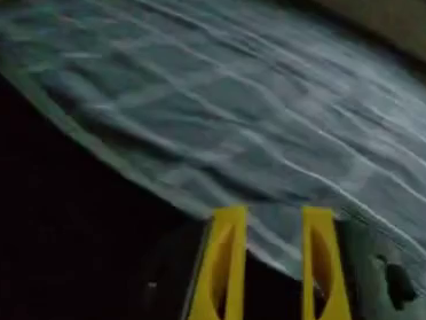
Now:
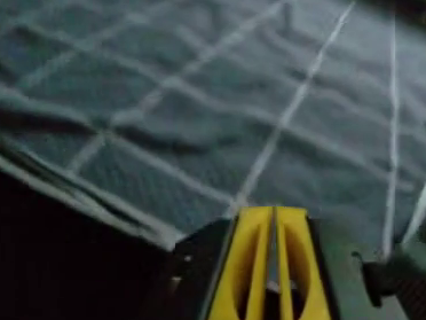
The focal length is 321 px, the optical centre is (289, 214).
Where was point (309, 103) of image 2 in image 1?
[370, 177]
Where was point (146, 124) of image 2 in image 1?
[225, 167]
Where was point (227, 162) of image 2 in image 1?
[293, 216]
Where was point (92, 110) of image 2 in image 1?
[179, 142]
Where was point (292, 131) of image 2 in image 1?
[352, 199]
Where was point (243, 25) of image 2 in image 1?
[318, 94]
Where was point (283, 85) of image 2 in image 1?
[349, 156]
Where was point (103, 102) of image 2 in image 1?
[190, 138]
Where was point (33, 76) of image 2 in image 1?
[127, 98]
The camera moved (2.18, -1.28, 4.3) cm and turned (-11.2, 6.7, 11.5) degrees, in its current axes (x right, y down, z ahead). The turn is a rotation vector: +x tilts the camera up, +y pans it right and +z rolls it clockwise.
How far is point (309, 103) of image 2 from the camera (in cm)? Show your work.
Match in image 1: (370, 177)
Lens distortion: small
With the camera's turn undone = (370, 177) rotated by (11.2, -6.7, -11.5) degrees = (318, 101)
Disparity in x = 318 - 309 = 9 px, too small to triangulate
Depth ~ 59.3 cm
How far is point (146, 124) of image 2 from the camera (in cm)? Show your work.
Match in image 1: (225, 167)
Lens distortion: too large to triangulate
Depth ~ 42.7 cm
